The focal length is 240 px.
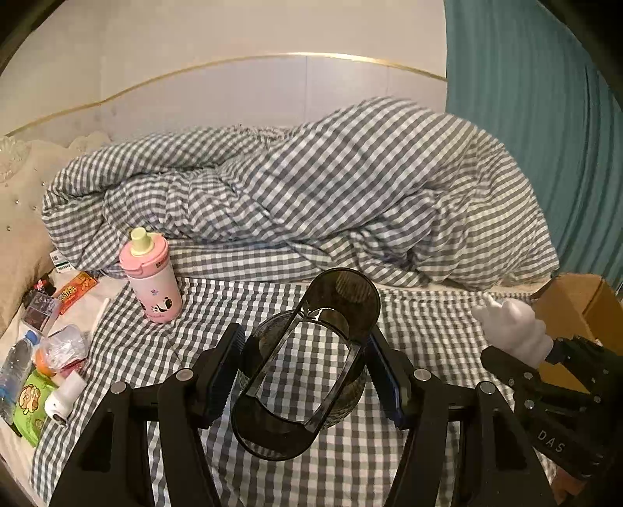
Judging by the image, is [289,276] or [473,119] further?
[473,119]

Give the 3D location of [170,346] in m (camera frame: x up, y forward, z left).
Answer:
(-0.120, 0.311, 0.200)

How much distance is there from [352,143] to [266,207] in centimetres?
16.5

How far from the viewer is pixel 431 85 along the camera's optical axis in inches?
32.20

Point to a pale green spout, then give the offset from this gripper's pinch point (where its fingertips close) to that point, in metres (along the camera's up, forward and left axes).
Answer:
(141, 241), offset (0.071, 0.160, 0.233)

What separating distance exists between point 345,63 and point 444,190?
0.95 meters

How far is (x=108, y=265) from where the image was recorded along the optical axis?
0.41 meters

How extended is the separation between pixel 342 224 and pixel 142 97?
4.750ft

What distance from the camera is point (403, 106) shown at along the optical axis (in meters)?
0.31

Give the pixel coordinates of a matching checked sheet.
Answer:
(312, 449)

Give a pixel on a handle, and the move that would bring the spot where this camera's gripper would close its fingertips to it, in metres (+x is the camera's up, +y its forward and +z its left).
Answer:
(308,363), offset (-0.097, 0.180, -0.008)

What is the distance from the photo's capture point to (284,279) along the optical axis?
43.4cm

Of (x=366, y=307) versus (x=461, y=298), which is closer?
(x=366, y=307)

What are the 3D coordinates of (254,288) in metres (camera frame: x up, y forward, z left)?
(-0.039, 0.424, 0.086)

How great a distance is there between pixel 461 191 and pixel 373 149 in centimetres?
19.2

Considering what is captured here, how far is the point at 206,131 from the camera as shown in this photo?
17.38 inches

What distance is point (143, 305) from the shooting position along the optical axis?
0.34m

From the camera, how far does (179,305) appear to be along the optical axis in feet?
1.26

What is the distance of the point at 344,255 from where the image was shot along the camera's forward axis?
1.440 ft

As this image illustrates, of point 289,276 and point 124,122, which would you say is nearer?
point 289,276
